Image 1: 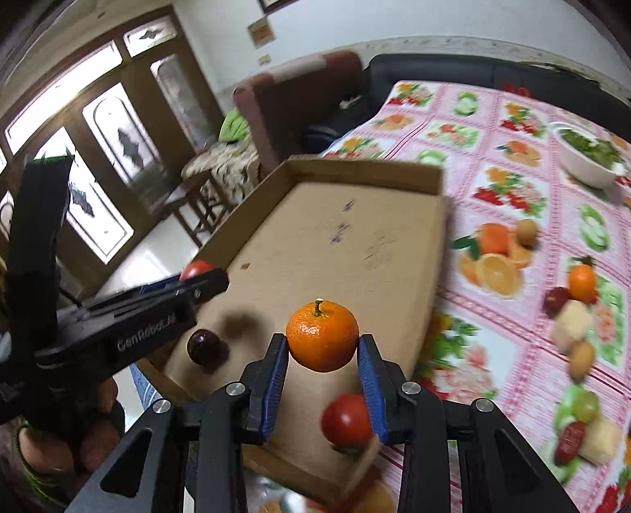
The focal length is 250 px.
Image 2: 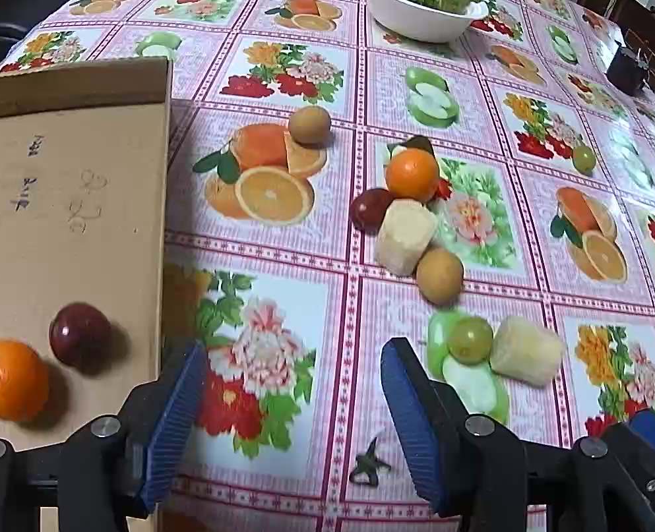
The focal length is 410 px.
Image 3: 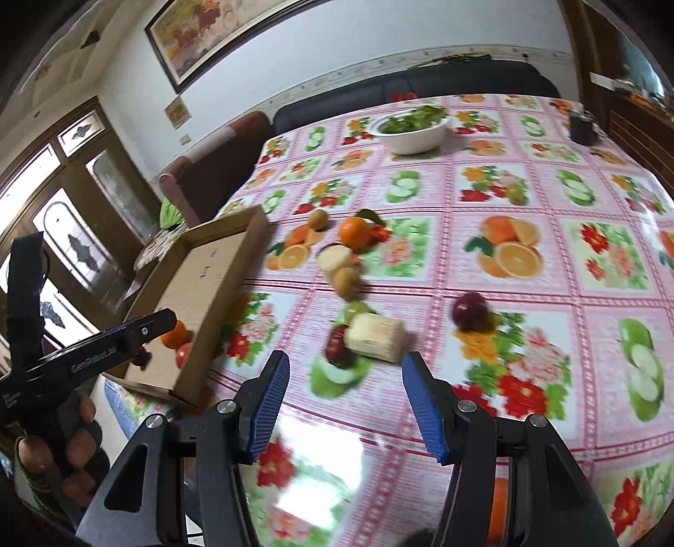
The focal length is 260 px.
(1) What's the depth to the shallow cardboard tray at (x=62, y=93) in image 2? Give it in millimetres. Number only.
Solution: 236
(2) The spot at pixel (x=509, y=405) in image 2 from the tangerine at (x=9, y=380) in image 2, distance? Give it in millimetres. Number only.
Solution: 228
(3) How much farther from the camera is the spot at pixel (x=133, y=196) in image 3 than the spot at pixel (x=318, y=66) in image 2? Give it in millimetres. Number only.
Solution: 1967
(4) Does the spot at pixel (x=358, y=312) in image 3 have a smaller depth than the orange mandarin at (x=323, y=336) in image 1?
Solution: No.
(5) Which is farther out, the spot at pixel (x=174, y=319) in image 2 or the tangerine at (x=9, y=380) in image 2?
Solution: spot at pixel (x=174, y=319) in image 2
